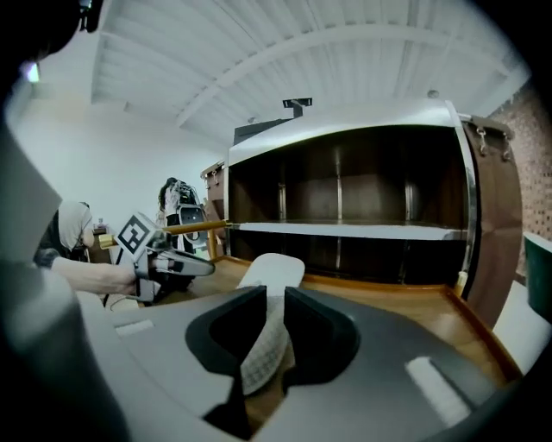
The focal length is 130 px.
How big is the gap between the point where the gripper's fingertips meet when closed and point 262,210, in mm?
628

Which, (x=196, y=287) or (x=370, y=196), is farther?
(x=370, y=196)

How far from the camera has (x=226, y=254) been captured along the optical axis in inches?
22.04

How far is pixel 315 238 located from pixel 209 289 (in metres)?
0.65

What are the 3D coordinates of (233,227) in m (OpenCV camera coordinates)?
(-0.174, 0.027, 0.509)

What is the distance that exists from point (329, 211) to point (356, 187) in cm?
19.8

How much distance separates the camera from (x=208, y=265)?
22.2cm

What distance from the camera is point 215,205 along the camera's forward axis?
0.54m

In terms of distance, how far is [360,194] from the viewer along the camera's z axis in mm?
597

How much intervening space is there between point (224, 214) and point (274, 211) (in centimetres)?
36.8

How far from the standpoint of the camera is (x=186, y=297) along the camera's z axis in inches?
8.58

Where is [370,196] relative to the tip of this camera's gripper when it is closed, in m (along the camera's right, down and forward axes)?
(0.482, -0.177, 0.465)

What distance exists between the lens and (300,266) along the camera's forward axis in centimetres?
27.0

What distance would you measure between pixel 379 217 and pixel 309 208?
0.39 meters

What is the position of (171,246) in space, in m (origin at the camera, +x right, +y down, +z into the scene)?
(-0.222, 0.054, 0.228)

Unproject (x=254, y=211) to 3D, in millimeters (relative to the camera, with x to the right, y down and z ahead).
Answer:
(-112, -46, 667)

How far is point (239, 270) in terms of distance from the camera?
360mm

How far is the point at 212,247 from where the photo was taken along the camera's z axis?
0.44 m

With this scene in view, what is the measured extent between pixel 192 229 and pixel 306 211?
0.62 m

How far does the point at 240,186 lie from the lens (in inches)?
22.80

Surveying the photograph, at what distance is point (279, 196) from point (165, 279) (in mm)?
744

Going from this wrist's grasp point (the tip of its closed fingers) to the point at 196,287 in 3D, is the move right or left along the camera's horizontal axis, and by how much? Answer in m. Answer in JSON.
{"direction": "left", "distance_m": 0.183}

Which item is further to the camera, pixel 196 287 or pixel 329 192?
pixel 329 192
